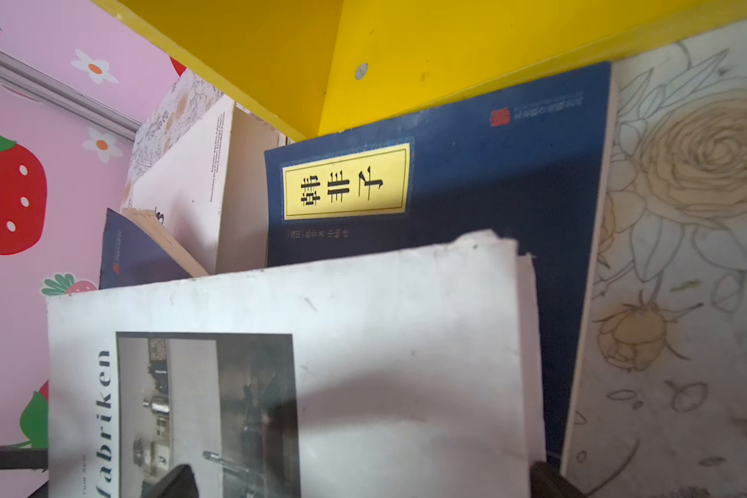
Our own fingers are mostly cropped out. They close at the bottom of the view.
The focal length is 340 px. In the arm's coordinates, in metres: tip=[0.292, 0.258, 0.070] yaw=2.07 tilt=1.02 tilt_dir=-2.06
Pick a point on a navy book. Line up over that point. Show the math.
Navy book: at (432, 171)
Spot straight below the gripper: (358, 485)
Error right in the picture ~ 0.013 m
Error up in the picture ~ 0.111 m
Picture right, in the arm's axes = (cos(yaw), sin(yaw)) = (cos(2.07), sin(2.07)) = (-0.479, 0.878)
Picture up, in the arm's axes = (-sin(yaw), cos(yaw)) = (-0.878, -0.479)
Move = error right * picture right + error up * picture up = 0.013 * (-0.479, 0.878) + 0.111 * (-0.878, -0.479) = (-0.104, -0.042) m
New position = tip + move = (0.292, 0.258) + (-0.104, -0.042) = (0.188, 0.216) m
Distance to move = sqrt((-0.104)**2 + (-0.042)**2) = 0.112 m
Lined up to begin with (within 0.02 m)? 0.112 >= 0.02, so no
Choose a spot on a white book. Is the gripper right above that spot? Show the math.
White book: at (405, 338)
Spot straight below the gripper: (358, 485)
Error right in the picture ~ 0.023 m
Error up in the picture ~ 0.034 m
Picture right, in the arm's axes = (cos(yaw), sin(yaw)) = (cos(2.07), sin(2.07)) = (-0.479, 0.878)
Picture up, in the arm's axes = (-sin(yaw), cos(yaw)) = (-0.878, -0.479)
Move = error right * picture right + error up * picture up = 0.023 * (-0.479, 0.878) + 0.034 * (-0.878, -0.479) = (-0.041, 0.004) m
New position = tip + move = (0.292, 0.258) + (-0.041, 0.004) = (0.251, 0.262) m
Distance to move = sqrt((-0.041)**2 + 0.004**2) = 0.041 m
Lined up (within 0.02 m)? 0.041 >= 0.02, so no
